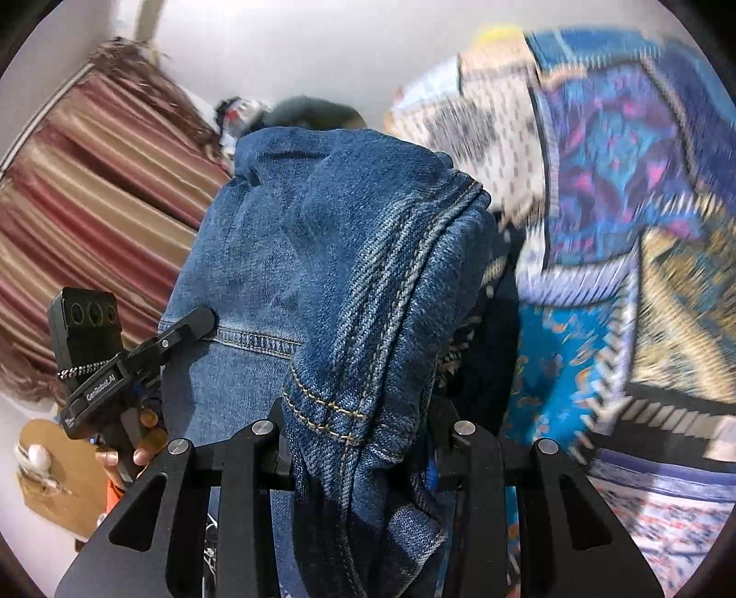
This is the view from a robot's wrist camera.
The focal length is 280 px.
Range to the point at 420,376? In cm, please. 8.2 centimetres.
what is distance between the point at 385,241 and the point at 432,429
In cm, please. 6.3 centimetres.
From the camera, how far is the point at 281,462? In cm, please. 7.3 centimetres.
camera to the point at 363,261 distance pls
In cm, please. 8.4 centimetres.
